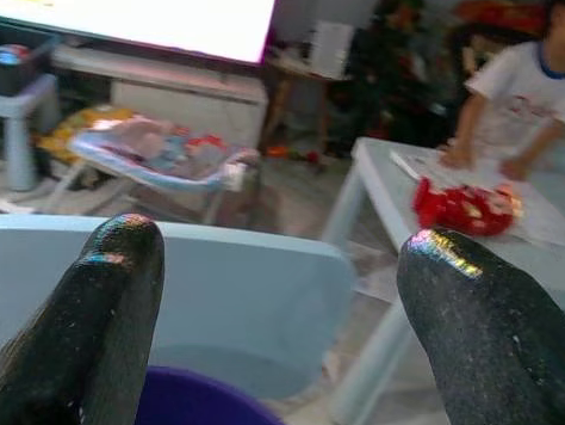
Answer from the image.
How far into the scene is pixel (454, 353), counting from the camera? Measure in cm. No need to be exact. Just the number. 8
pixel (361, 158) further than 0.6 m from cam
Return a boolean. True
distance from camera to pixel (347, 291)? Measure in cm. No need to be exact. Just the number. 51
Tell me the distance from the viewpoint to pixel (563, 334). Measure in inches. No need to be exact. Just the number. 3
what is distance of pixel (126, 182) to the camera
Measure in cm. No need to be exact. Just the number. 158
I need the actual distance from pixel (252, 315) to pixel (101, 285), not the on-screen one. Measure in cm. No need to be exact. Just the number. 43
